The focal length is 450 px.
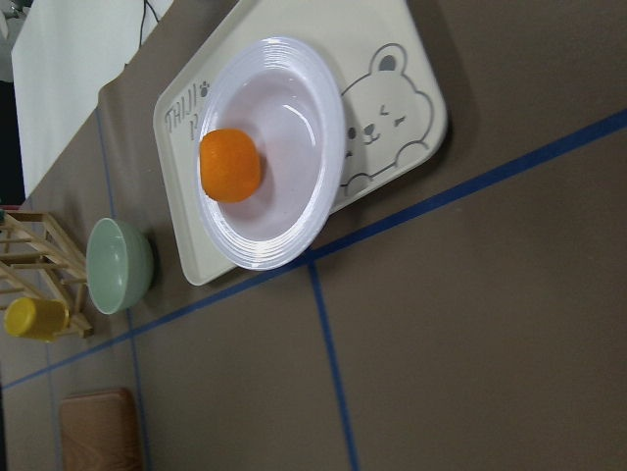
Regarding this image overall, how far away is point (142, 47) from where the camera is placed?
66.9 centimetres

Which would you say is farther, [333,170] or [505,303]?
[333,170]

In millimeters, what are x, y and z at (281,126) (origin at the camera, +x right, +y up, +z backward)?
(-33, 111, -465)

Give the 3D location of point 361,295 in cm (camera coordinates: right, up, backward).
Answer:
(4.2, -5.5, -40.4)

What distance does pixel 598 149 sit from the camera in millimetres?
279

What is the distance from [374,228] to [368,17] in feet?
0.603

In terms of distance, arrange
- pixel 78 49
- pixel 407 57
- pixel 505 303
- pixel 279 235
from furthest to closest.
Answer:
pixel 78 49 > pixel 279 235 > pixel 407 57 > pixel 505 303

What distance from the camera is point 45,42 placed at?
1.285 meters

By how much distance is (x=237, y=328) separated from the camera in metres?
0.526

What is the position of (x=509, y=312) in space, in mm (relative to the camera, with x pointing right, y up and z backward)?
(138, -55, -317)

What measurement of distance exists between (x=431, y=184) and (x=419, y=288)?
8.4 cm

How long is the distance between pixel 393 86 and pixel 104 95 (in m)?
0.582

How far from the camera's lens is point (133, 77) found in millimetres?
692

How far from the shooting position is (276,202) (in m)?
0.461

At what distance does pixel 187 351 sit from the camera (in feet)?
1.972

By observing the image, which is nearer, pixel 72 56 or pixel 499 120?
pixel 499 120

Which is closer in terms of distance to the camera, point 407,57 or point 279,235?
point 407,57

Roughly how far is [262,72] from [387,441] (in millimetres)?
367

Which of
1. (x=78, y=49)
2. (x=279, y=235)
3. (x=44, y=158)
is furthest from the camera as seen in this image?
(x=44, y=158)

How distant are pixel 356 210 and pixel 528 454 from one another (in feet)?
0.743

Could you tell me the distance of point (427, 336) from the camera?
1.181 ft

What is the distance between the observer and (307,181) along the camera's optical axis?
43.8 cm

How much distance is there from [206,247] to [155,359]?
21.6cm
